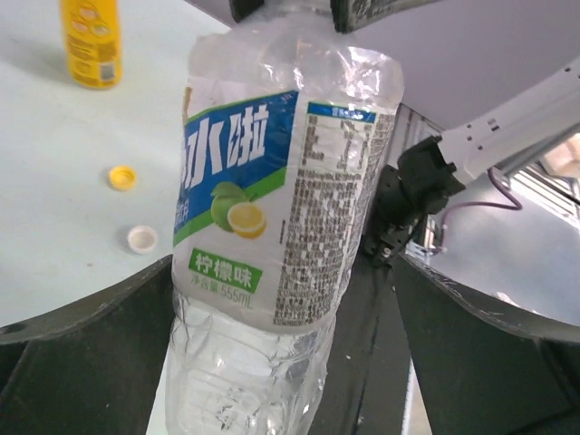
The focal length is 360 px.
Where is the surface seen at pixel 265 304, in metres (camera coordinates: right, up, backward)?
(-0.008, -0.025, -0.106)

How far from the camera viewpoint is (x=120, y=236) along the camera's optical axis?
1.348 feet

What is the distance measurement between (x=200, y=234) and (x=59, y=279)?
34.1 centimetres

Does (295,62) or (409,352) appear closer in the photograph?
(295,62)

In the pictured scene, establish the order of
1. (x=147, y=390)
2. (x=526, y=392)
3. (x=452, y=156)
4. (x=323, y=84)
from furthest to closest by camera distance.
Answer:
(x=452, y=156)
(x=147, y=390)
(x=323, y=84)
(x=526, y=392)

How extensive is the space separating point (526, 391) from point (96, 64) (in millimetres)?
556

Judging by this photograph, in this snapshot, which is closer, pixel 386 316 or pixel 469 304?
pixel 469 304

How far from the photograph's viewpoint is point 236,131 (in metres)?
0.097

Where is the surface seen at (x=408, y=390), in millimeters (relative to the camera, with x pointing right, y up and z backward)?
(145, -214, -443)

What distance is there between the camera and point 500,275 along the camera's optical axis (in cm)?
61.8

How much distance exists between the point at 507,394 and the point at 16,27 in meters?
0.685

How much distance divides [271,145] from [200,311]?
0.190ft

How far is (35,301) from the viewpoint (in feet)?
1.141

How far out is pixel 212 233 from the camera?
10.5 centimetres

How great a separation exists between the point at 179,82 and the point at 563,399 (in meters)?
0.610

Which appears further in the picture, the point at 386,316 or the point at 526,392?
the point at 386,316

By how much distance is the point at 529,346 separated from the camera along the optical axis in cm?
6.8

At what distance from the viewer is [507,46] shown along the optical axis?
0.627m

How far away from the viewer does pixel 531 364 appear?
0.222 feet

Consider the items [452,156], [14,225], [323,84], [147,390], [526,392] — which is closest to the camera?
[526,392]

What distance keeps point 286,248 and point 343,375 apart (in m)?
0.374

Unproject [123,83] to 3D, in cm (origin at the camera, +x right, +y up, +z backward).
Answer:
(-25.2, 20.3, -52.3)

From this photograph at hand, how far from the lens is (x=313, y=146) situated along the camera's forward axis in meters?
0.094
